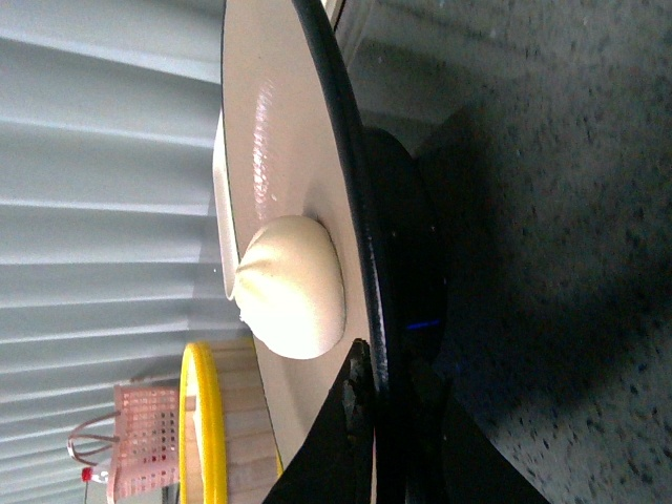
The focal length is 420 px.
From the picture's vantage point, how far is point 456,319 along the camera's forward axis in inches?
6.33

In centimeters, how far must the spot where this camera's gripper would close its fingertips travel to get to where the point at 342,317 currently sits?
5.6

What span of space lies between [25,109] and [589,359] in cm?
67.4

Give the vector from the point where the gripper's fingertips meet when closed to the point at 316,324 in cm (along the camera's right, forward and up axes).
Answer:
(-1.5, 5.1, -0.2)

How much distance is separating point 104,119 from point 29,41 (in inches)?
4.61

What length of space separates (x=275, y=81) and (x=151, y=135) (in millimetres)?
522

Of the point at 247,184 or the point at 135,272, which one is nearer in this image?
the point at 247,184

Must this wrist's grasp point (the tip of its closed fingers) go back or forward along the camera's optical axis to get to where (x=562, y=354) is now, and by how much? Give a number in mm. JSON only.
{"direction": "forward", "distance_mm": 18}

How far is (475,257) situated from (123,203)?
2.276ft

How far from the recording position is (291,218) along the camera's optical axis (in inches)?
6.76

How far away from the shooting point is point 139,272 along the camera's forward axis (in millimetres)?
877

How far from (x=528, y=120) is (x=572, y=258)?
47 millimetres

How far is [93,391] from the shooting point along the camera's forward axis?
120.8 centimetres

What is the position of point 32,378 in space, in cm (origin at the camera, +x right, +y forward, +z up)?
(-77.9, 105.8, -31.1)

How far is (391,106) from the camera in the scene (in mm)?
210

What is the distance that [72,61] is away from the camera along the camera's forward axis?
0.537m

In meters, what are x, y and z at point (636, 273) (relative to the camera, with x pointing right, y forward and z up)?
(0.073, 0.101, -0.004)

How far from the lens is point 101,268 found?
0.833 m

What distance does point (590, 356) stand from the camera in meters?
0.111

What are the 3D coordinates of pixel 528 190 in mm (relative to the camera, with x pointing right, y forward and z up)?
(61, 131, 21)

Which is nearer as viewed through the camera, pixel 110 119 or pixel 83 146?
pixel 110 119

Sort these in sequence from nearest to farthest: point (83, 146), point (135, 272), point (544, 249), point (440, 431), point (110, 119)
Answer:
point (440, 431) → point (544, 249) → point (110, 119) → point (83, 146) → point (135, 272)

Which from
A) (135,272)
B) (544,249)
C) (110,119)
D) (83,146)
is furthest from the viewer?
(135,272)

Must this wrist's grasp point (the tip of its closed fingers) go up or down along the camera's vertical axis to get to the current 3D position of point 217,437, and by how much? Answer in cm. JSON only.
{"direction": "down", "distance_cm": 10.1}

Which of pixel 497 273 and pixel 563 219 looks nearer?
pixel 563 219

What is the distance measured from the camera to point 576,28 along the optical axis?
118 millimetres

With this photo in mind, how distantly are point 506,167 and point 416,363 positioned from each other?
86 mm
